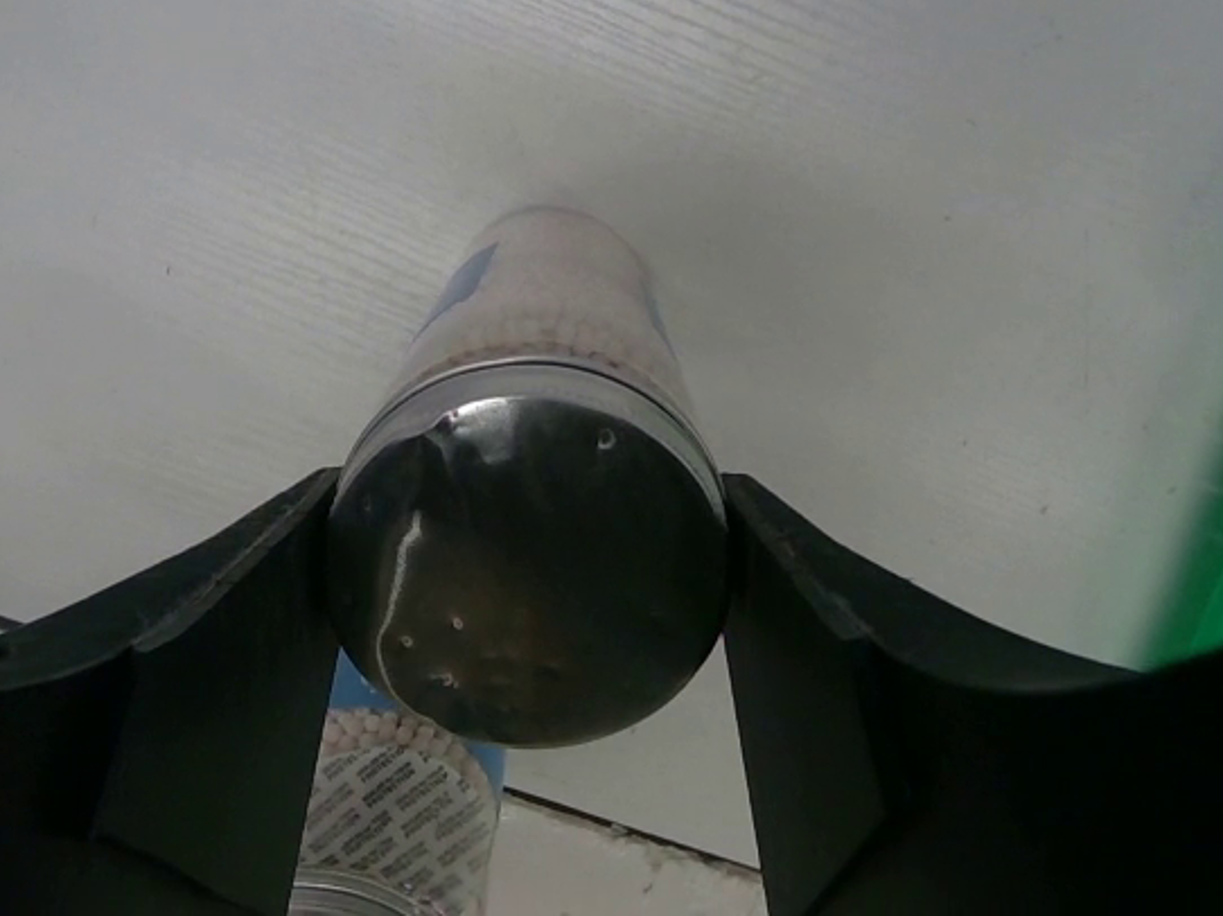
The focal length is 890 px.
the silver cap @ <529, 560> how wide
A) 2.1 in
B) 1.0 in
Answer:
A
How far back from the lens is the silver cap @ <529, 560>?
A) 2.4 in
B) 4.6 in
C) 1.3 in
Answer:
B
